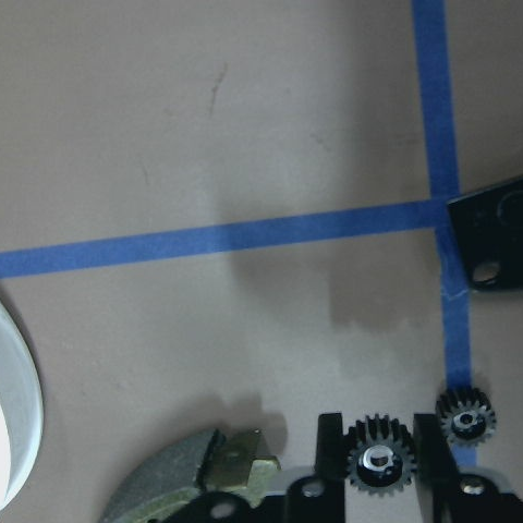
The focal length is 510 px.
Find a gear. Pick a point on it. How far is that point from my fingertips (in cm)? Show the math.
Where the fingertips would meet: pixel (377, 444), depth ≈ 16.0 cm
Gear: pixel (380, 457), depth ≈ 14.0 cm
Forward = object depth - fingertip depth = 14.0 - 16.0 = -2.0 cm
Right of the fingertips ≈ -0.1 cm
Down from the fingertips ≈ -0.4 cm
Total distance = √(forward² + right² + down²) = √((-2.0)² + (-0.1)² + (-0.4)²) = 2.0 cm
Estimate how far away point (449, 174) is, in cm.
17.2
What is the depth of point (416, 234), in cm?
17.8
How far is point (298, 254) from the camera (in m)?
0.18
